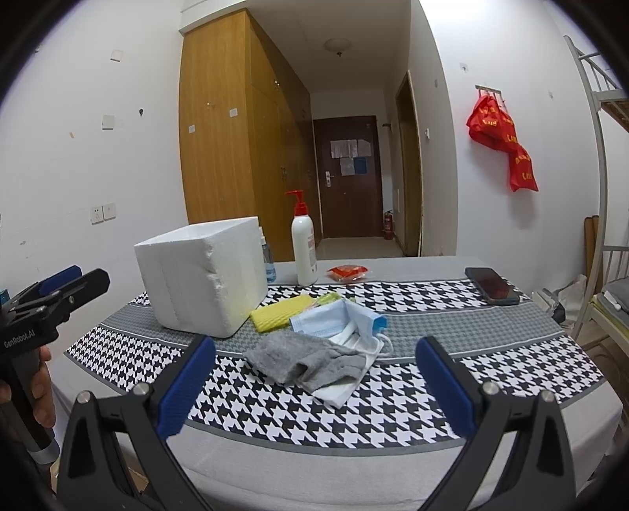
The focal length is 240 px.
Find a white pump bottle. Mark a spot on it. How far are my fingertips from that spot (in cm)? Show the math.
Where the fingertips would meet: pixel (316, 333), depth: about 12.9 cm
White pump bottle: pixel (303, 243), depth: about 48.1 cm
Forward = object depth - fingertip depth = 48.1 - 12.9 = 35.2 cm
Right of the fingertips: about -2.4 cm
Down from the fingertips: about -8.4 cm
Straight-line distance = sqrt(forward^2 + right^2 + down^2) = sqrt(35.2^2 + (-2.4)^2 + (-8.4)^2) = 36.3 cm
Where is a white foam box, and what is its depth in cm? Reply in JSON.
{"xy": [205, 278], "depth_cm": 31.3}
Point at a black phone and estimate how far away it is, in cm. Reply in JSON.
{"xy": [491, 284], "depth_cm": 38.8}
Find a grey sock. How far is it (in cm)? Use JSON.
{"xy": [310, 360], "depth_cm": 24.9}
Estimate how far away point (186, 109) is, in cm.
132.7
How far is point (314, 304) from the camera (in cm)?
37.1
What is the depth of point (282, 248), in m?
2.080
